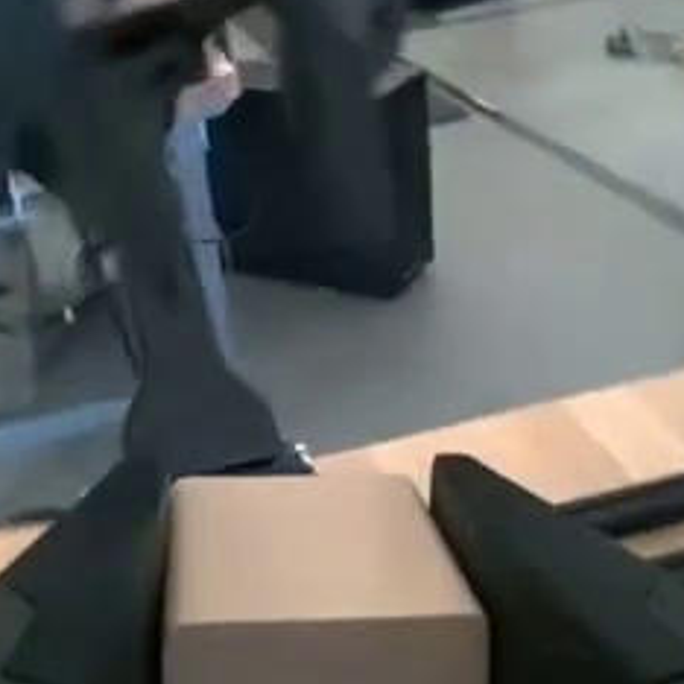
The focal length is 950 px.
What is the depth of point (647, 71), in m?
3.261
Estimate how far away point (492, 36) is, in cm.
378.3
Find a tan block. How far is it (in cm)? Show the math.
Position in the image: (308, 586)
Edges: (165, 666), (486, 666)
Apparent size = 486 − 165 = 321 px
Real size ≈ 2.9 cm
Depth = focal length × real size / apparent size = 950 × 2.9 / 321 = 8.6 cm
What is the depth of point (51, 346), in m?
2.064
